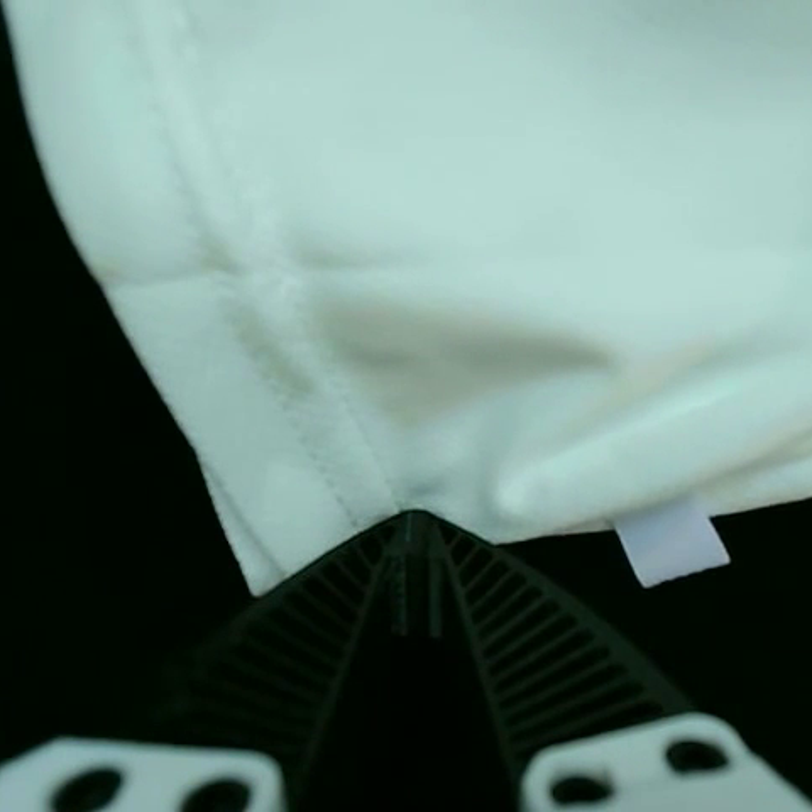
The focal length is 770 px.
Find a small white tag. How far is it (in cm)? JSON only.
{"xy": [670, 542], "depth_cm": 14.5}
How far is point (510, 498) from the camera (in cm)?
14.0
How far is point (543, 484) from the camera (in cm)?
14.0
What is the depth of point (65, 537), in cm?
13.8
